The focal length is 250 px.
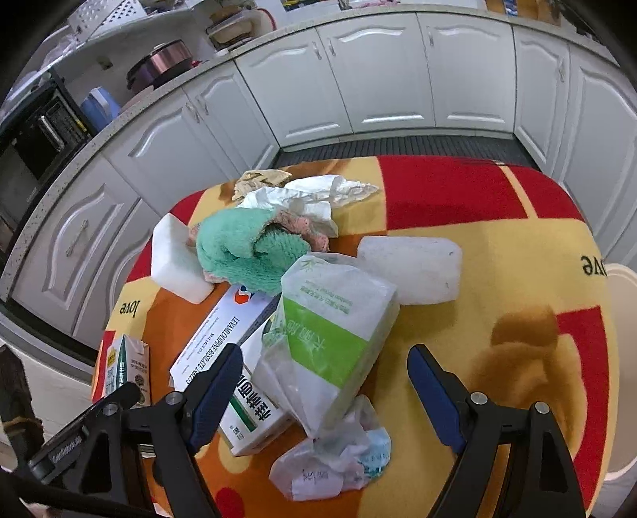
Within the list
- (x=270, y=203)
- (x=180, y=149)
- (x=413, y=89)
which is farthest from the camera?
(x=413, y=89)

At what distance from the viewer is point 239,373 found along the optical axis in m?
0.11

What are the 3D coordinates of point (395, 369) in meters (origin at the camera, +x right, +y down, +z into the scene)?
(0.043, 0.050, 0.133)

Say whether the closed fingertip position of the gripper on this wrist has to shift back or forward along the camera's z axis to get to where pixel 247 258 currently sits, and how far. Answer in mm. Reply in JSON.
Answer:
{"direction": "forward", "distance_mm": 39}

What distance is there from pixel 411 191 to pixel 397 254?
0.346ft

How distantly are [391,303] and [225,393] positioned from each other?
3.14 inches

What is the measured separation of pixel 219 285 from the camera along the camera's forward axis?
214mm

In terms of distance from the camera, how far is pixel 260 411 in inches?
4.60

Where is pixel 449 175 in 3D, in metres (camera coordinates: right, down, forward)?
(0.121, -0.102, 0.194)

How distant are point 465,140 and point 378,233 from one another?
4.177 feet

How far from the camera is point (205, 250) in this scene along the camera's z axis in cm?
17.2

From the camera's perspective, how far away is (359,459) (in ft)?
0.33

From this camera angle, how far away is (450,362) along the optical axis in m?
0.12

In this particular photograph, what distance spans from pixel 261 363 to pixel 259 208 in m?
0.10

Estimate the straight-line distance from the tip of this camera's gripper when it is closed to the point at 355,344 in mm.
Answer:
35

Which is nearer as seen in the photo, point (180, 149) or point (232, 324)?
point (232, 324)

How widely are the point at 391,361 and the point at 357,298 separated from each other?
0.184 feet

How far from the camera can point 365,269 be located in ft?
0.41

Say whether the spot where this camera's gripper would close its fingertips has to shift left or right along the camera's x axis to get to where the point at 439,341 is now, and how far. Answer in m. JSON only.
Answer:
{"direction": "right", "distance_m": 0.069}

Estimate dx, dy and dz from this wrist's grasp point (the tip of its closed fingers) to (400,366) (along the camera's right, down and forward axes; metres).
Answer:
(0.045, 0.012, 0.004)

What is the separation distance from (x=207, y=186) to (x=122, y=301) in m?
0.71

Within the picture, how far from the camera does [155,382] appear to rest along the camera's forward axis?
0.605ft

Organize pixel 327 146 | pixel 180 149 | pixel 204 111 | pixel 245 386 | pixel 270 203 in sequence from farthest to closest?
pixel 327 146 > pixel 204 111 > pixel 180 149 > pixel 270 203 > pixel 245 386

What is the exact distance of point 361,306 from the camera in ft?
0.34

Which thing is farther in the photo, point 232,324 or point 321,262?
point 232,324

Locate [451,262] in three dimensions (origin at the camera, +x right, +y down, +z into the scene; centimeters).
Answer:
(6.9, -1.1, 11.7)

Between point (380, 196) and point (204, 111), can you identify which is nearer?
point (380, 196)
